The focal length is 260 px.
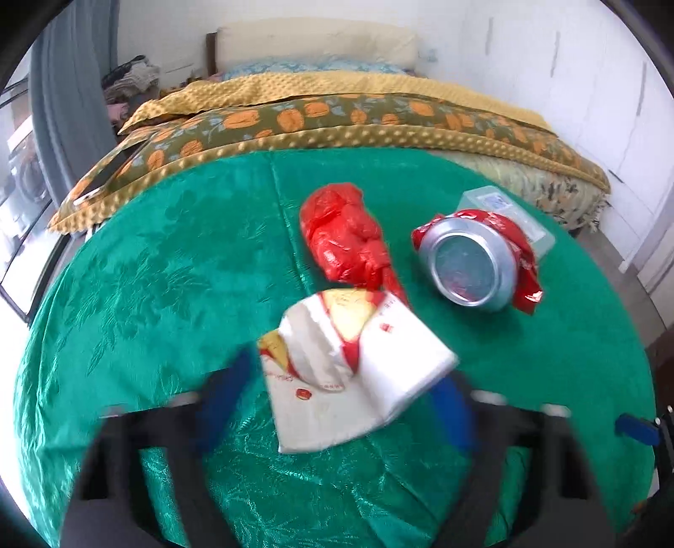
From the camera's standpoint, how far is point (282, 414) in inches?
3.76

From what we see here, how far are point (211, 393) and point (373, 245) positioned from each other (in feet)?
0.376

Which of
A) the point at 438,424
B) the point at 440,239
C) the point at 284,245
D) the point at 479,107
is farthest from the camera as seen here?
the point at 479,107

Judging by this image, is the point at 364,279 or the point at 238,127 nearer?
the point at 364,279

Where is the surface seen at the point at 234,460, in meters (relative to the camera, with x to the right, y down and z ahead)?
(-0.048, 0.084, 0.093)

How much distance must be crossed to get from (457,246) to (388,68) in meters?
2.047

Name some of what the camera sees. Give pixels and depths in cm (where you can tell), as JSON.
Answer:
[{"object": "knotted red plastic bag", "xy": [344, 237], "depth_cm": 15.0}, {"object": "clear plastic box", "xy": [505, 206]}, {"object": "crushed red can", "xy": [471, 261], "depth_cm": 13.0}, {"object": "green tablecloth", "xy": [168, 274], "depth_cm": 16.3}]

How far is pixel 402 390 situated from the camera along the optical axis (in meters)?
0.084

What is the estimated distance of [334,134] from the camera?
32.3 centimetres

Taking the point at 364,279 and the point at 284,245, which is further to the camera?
the point at 284,245

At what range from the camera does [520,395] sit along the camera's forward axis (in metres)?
0.116

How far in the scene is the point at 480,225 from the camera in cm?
12.5

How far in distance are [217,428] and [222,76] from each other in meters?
2.044

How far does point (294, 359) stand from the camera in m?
0.102

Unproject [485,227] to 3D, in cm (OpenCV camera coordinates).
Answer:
(8.2, -3.0, 12.2)

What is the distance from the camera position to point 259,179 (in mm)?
243

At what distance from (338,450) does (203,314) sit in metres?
0.110

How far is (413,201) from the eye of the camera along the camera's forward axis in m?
0.235
